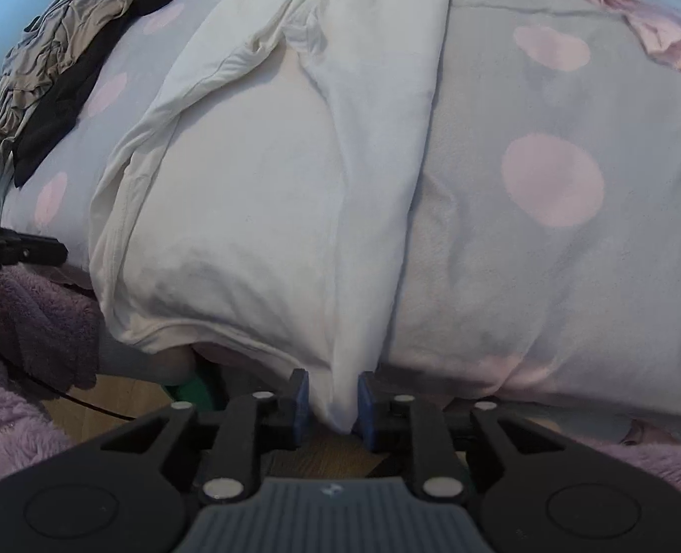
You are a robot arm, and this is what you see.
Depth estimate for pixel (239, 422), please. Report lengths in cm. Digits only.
7.9
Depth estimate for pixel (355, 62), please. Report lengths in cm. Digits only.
27.5
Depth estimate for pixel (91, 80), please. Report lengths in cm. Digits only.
39.2
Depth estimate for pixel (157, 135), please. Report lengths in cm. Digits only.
29.4
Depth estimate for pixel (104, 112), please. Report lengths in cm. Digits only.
35.9
